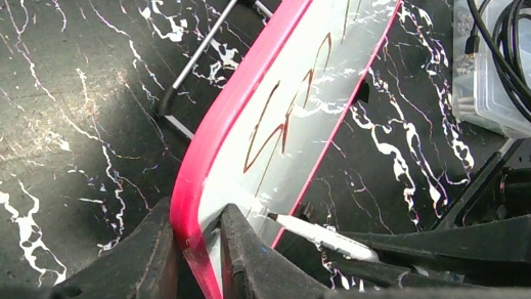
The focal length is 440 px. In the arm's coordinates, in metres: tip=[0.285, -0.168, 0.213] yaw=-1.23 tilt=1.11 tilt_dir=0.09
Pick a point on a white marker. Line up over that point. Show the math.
White marker: at (332, 240)
Going straight down, the gripper lands at: (80, 220)
Error right in the image ≈ 0.118 m
Error up in the image ≈ -0.012 m
Image right, in the arm's axes = (cos(yaw), sin(yaw)) = (cos(-1.23), sin(-1.23)) = (0.334, -0.942)
Image up, in the arm's axes = (-sin(yaw), cos(yaw)) = (0.942, 0.334)
Move = error right × image right + error up × image up = 0.118 × (0.334, -0.942) + (-0.012) × (0.942, 0.334) = (0.028, -0.115) m
Goal = tip + move = (0.285, -0.168) + (0.028, -0.115) = (0.313, -0.283) m
Length of the move = √(0.028² + (-0.115)²) = 0.118 m
Lined up before moving (within 0.02 m)? 0.118 ≥ 0.02, so no
